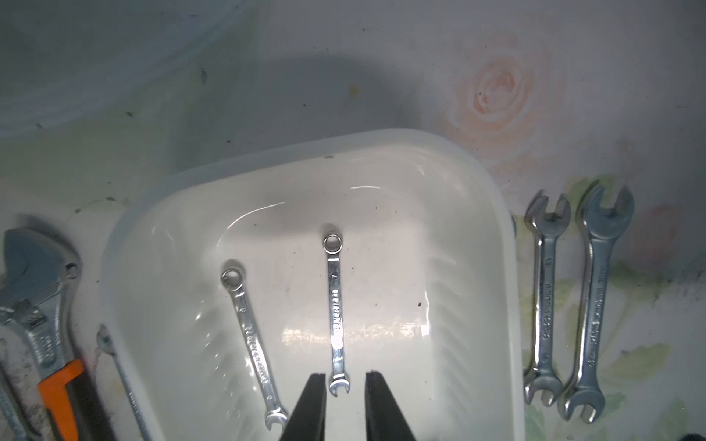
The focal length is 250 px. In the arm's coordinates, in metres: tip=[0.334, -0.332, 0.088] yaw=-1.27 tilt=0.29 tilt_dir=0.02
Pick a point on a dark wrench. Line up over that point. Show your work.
Dark wrench: pixel (604, 224)
Going straight down, the gripper lands at: (336, 295)
Offset right in the picture ~ 0.182 m
Offset up in the picture ~ 0.043 m
Picture right, in the arm's axes = (cos(yaw), sin(yaw)) = (cos(-1.27), sin(-1.27)) = (0.296, -0.955)
Picture up, in the arm's axes = (-sin(yaw), cos(yaw)) = (0.955, 0.296)
Move = offset right * picture right + offset up * picture up = 0.182 * (0.296, -0.955) + 0.043 * (0.955, 0.296) = (0.095, -0.161) m
New position = tip + move = (0.334, -0.332) + (0.095, -0.161) = (0.429, -0.493) m
Length of the move = sqrt(0.095**2 + (-0.161)**2) = 0.187 m
Already lined up (within 0.02 m)? 0.187 >= 0.02, so no
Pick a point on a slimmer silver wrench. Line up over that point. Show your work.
Slimmer silver wrench: pixel (231, 278)
Going straight down, the gripper lands at: (336, 295)
Offset right in the picture ~ -0.067 m
Offset up in the picture ~ 0.013 m
Picture right, in the arm's axes = (cos(yaw), sin(yaw)) = (cos(-1.27), sin(-1.27)) = (0.296, -0.955)
Picture up, in the arm's axes = (-sin(yaw), cos(yaw)) = (0.955, 0.296)
Move = offset right * picture right + offset up * picture up = -0.067 * (0.296, -0.955) + 0.013 * (0.955, 0.296) = (-0.007, 0.068) m
New position = tip + move = (0.334, -0.332) + (-0.007, 0.068) = (0.327, -0.264) m
Length of the move = sqrt((-0.007)**2 + 0.068**2) = 0.068 m
Already lined up (within 0.02 m)? 0.068 >= 0.02, so no
